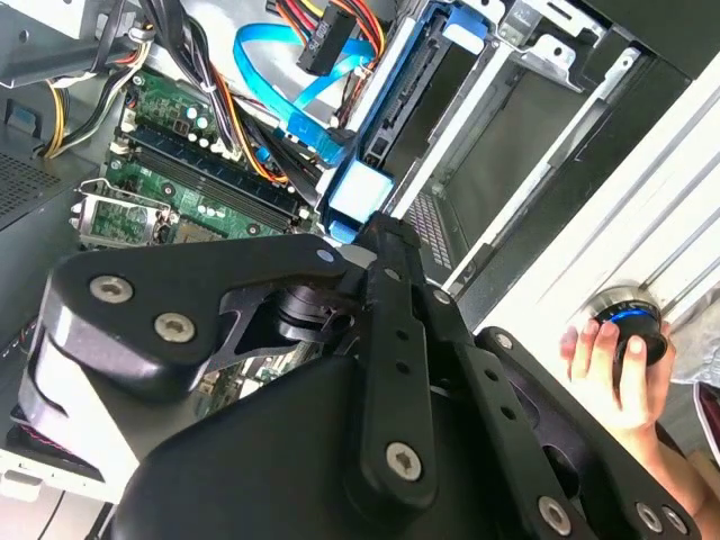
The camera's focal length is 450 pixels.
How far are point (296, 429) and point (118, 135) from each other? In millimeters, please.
325
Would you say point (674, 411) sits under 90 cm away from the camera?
No
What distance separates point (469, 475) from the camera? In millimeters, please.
75
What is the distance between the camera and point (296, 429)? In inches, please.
2.7
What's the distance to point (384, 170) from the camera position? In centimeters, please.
21.0
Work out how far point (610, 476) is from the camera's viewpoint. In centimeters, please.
8.5
